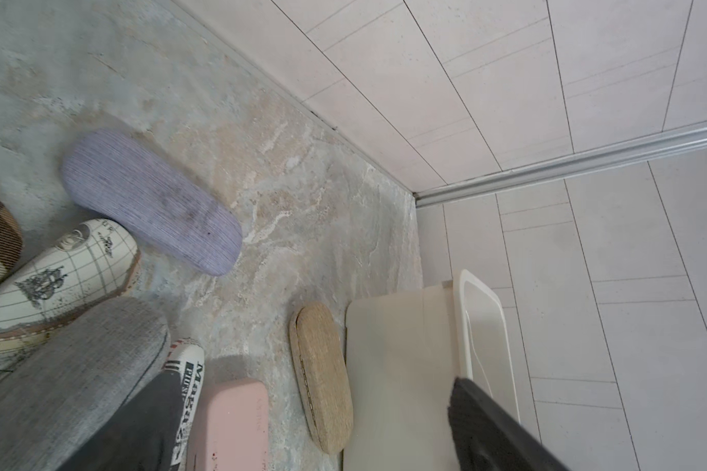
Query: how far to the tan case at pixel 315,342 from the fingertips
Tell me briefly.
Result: 310 mm away.
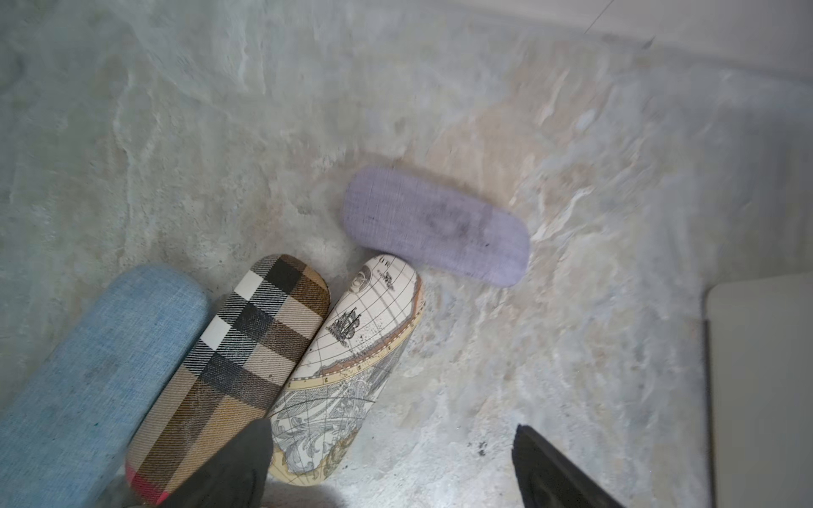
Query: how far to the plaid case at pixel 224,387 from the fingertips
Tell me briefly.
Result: 132 mm away.
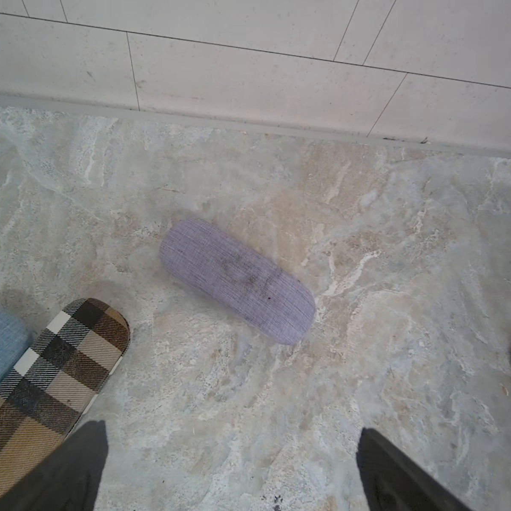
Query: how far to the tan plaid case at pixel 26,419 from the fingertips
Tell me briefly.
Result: 184 mm away.
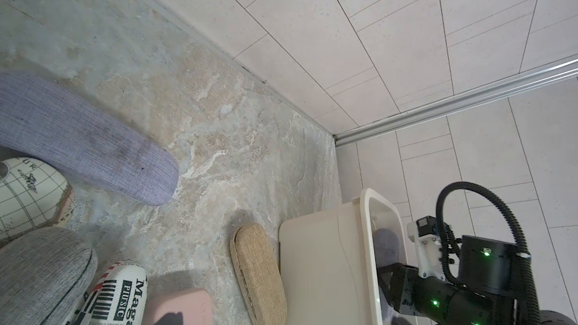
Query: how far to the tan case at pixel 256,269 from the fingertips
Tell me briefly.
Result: 282 mm away.
